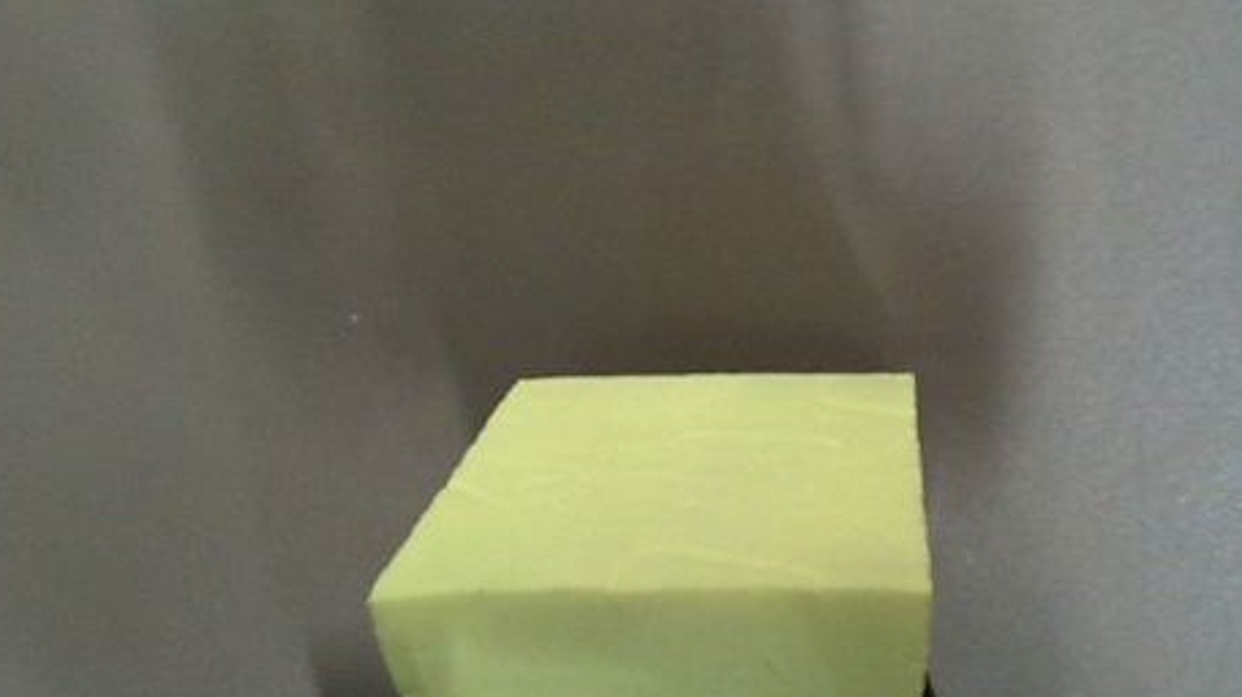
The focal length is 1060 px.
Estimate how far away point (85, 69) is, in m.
0.189
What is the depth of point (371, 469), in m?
0.203
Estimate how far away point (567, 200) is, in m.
0.179
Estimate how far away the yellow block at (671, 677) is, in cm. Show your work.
Real size ≈ 6.2 cm
Opposite edges: (397, 681), (922, 674)
Apparent size = √((922 - 397)² + (681 - 674)²) = 525 px
Depth = focal length · real size / apparent size = 1060 · 6.2 / 525 = 12.5 cm
